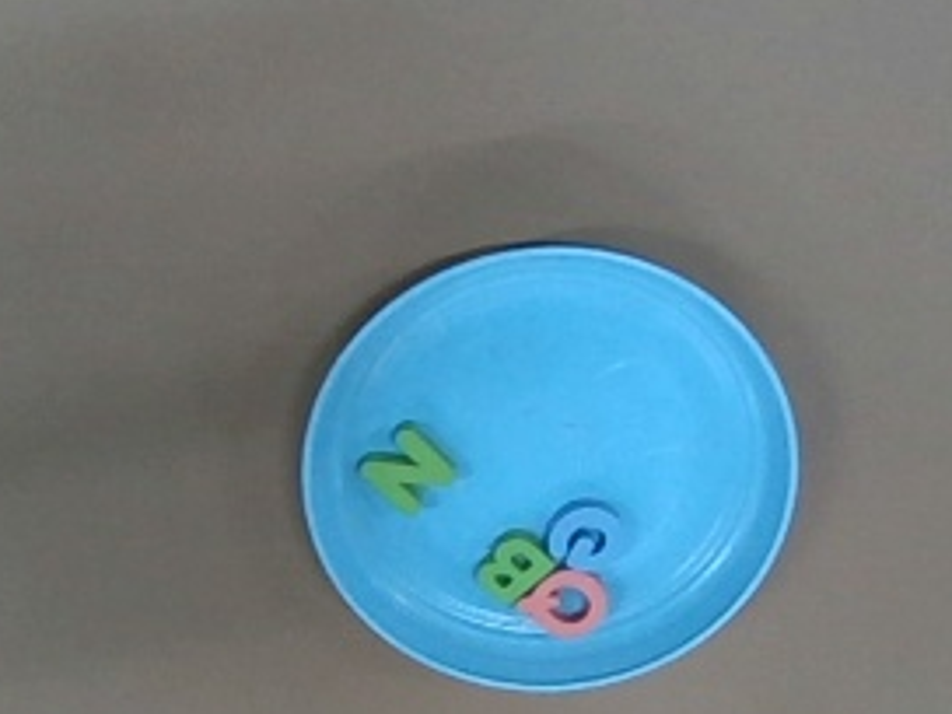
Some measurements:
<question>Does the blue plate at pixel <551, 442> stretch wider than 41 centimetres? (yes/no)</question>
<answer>No.</answer>
